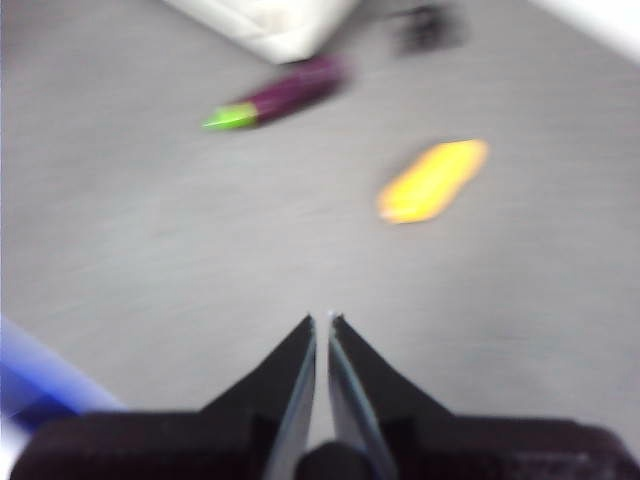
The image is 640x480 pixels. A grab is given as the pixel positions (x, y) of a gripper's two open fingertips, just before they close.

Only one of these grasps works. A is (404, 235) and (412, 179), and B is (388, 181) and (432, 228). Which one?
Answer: B

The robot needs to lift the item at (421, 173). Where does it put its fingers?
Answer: [[406, 168], [450, 201]]

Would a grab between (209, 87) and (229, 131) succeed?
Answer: No

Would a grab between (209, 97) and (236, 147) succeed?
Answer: No

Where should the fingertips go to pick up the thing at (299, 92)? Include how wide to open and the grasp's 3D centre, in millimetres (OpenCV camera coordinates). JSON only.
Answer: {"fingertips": [[267, 79], [298, 126]], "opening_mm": 73, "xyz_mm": [-53, -157, 520]}

